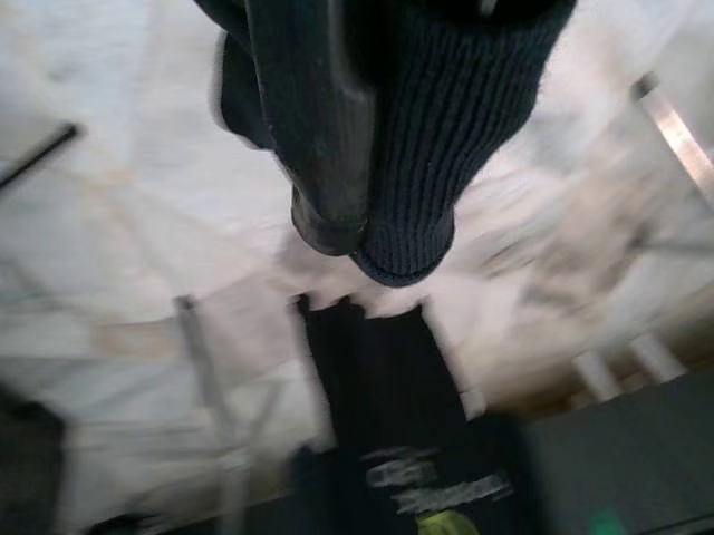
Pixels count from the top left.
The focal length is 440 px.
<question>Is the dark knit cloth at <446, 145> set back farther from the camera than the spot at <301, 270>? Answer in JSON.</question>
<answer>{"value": false}</answer>
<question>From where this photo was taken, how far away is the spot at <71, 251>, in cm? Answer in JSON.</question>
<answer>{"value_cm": 88.0}</answer>
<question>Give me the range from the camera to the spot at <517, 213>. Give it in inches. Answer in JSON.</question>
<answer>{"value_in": 39.8}</answer>
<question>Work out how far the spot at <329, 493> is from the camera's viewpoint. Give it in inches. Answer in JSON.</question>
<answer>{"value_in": 22.6}</answer>
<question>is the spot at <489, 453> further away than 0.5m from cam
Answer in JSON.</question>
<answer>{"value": true}</answer>
